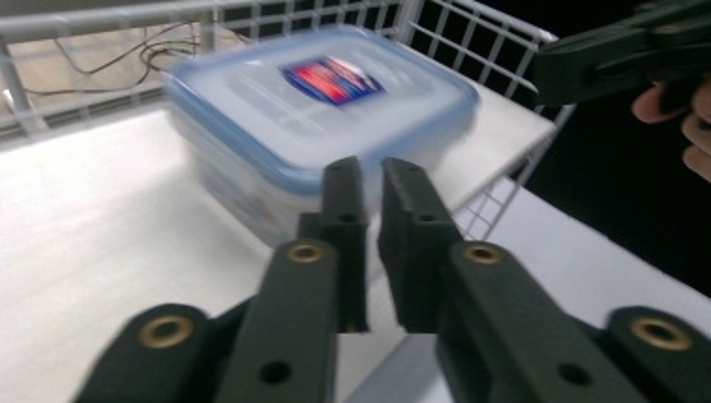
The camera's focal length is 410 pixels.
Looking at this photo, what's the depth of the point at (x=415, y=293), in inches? Close to 3.4 in.
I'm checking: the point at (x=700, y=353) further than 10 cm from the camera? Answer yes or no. no
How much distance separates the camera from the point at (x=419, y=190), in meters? Maybe 0.097 m.
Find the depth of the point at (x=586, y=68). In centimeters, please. Estimated at 16.6 cm.
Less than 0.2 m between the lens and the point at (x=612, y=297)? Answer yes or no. no
